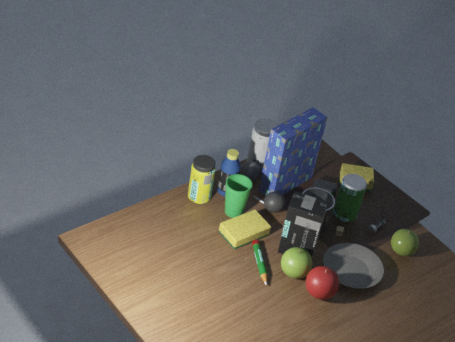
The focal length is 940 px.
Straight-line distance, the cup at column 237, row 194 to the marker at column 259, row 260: 0.18 meters.
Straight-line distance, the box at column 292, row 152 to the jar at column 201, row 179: 0.25 meters.
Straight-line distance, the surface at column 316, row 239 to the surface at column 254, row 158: 0.37 meters.
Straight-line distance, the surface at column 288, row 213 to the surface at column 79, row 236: 0.53 meters.
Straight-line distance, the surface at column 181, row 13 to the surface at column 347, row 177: 2.24 meters.
